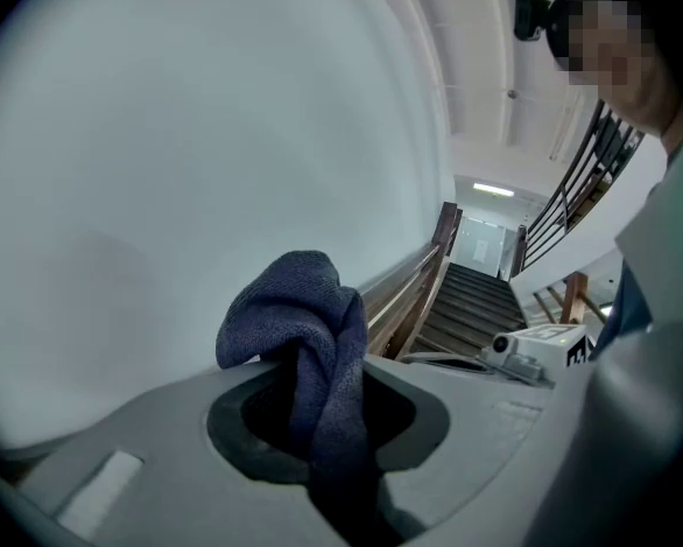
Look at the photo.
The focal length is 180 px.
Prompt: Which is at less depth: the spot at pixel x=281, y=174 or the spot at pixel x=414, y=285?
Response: the spot at pixel x=281, y=174

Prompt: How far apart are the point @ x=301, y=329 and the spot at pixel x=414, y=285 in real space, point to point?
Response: about 107.4 cm

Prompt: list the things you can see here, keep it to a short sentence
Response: a dark blue towel, a grey gripper, wooden railings, stairs, a door, a ceiling light, a white box-shaped device and part of a person.

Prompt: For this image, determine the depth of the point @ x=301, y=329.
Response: about 8.0 cm

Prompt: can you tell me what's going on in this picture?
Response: a gripper camera looks past a crumpled dark blue towel toward a stairwell with white walls, with a person at the right edge whose face is blurred out.

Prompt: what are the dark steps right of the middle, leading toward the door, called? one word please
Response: stairs

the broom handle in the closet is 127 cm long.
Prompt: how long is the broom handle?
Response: 127 cm

